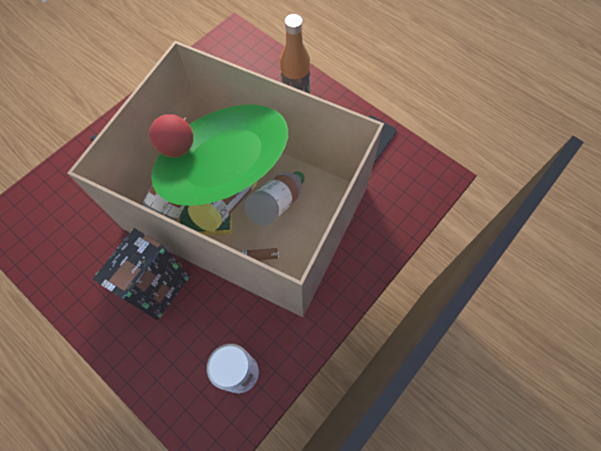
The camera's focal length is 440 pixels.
distance camera to the box at x=143, y=273	26.5 inches
range the battery at x=262, y=254 to the bottle at x=295, y=56	15.0 inches
farther item, the can at x=232, y=368 vs the battery at x=262, y=254	the battery
far object pixel x=168, y=438 vs pixel x=302, y=159	pixel x=302, y=159
nearer item, the bottle at x=295, y=56 vs pixel x=176, y=24	the bottle at x=295, y=56
Euclidean distance the box at x=143, y=273 to pixel x=176, y=24	69.0 inches
depth to pixel x=128, y=167	31.7 inches
